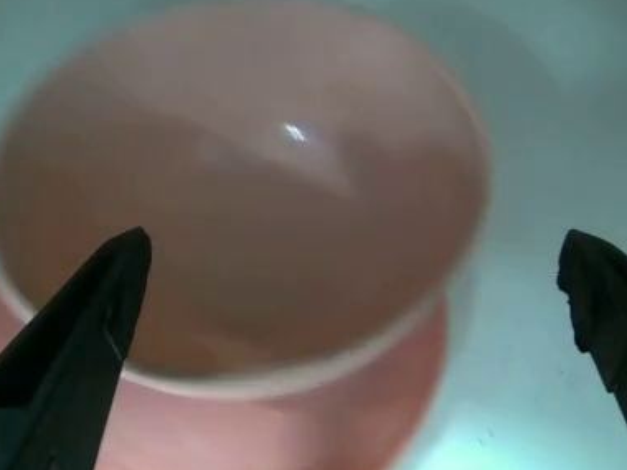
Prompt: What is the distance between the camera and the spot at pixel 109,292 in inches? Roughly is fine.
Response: Somewhere near 4 inches.

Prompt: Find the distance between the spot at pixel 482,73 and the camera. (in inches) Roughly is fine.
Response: I'd say 10 inches.

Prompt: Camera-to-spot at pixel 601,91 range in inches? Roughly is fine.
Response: 10 inches, roughly.

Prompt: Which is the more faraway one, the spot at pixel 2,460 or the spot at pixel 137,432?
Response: The spot at pixel 137,432 is deeper.

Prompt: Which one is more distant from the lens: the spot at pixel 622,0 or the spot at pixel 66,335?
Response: The spot at pixel 622,0 is farther.

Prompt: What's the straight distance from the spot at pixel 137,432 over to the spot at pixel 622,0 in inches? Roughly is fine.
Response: Around 12 inches.

